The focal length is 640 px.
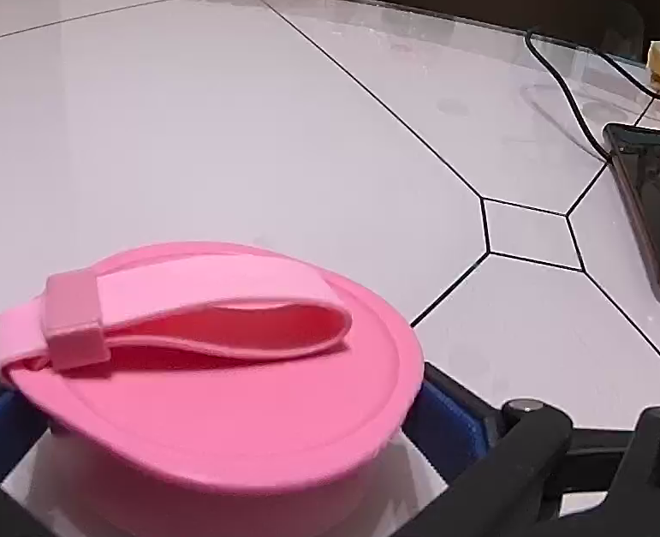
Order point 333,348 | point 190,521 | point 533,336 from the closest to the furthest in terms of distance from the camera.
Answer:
point 190,521 < point 333,348 < point 533,336

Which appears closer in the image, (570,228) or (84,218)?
(84,218)

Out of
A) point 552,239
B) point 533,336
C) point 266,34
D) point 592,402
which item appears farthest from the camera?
point 266,34

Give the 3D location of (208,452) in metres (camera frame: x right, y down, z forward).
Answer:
(-0.019, 0.031, 0.101)

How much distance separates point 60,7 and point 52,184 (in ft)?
0.921

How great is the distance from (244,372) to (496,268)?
0.478 feet

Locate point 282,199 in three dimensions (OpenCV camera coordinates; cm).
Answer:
(-1.9, -2.8, 25.7)

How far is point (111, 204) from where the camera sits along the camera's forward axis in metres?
0.237

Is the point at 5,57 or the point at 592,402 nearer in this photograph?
the point at 592,402

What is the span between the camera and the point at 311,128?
1.034 ft

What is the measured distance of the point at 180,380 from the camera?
0.378 feet

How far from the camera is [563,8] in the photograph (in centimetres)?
108.1

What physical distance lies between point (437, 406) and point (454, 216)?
0.522 ft

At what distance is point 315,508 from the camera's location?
0.113 meters

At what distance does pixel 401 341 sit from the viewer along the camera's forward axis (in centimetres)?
13.6

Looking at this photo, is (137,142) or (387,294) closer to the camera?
(387,294)

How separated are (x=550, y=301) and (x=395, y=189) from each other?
8.6cm

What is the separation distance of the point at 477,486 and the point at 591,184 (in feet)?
0.892

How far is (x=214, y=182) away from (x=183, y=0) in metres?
0.300

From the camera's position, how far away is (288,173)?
276 millimetres

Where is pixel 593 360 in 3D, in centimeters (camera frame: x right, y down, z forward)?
(9.2, 3.3, 20.6)

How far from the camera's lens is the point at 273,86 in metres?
0.350

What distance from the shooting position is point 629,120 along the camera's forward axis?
40.8cm
